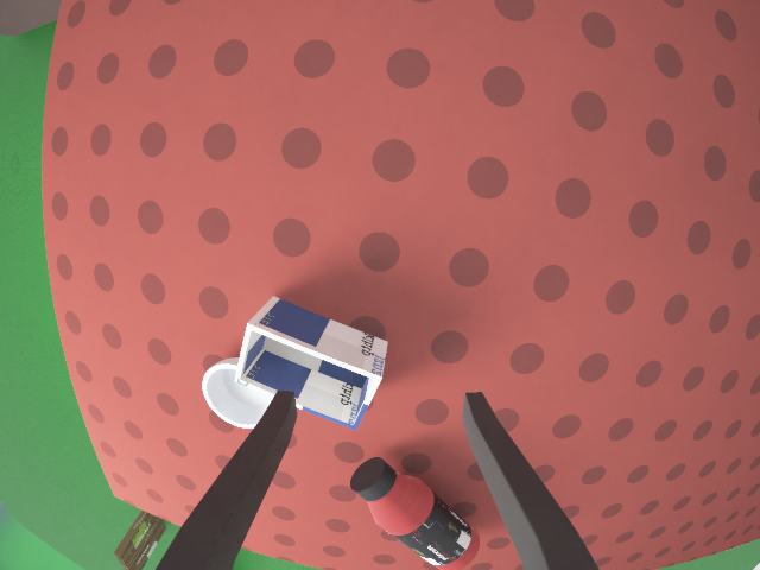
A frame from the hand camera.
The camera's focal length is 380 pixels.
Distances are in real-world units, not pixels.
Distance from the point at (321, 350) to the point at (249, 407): 10.2 centimetres
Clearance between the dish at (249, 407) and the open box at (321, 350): 0.5 centimetres
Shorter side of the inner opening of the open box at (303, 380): 3.4 centimetres
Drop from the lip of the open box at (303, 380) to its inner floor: 3.6 centimetres
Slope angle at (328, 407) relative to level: 90°
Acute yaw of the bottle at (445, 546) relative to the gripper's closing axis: 52°
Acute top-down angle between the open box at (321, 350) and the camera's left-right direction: 21°
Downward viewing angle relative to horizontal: 70°
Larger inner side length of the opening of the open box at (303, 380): 6.9 centimetres
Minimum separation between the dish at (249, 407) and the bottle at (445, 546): 7.0 centimetres
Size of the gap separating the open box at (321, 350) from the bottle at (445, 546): 4.8 centimetres
